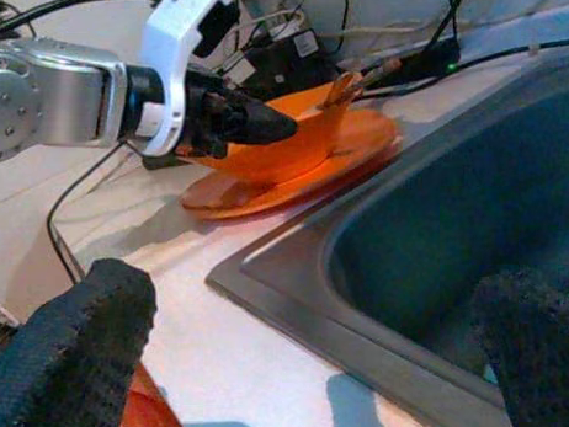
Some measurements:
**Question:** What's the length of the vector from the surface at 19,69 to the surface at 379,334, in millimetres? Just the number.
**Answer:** 233

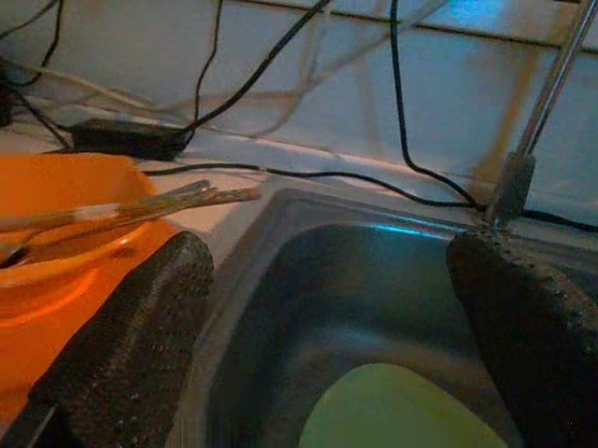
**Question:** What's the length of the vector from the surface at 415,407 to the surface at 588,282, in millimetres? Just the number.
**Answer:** 226

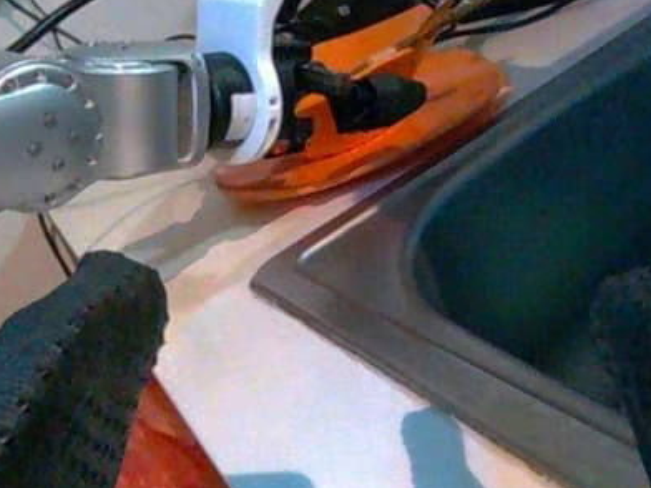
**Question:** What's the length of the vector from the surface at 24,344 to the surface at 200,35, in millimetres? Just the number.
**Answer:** 304

